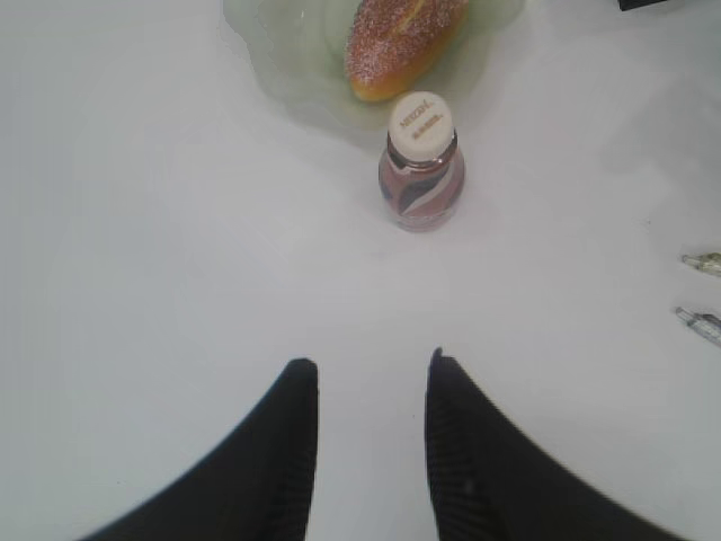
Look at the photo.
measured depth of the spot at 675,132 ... 0.416 m.
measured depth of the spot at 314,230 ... 0.438 m.
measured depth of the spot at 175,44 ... 0.472 m.
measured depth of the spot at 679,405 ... 0.392 m.
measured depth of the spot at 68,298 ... 0.455 m.
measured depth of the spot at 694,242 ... 0.405 m.
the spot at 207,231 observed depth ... 0.448 m.
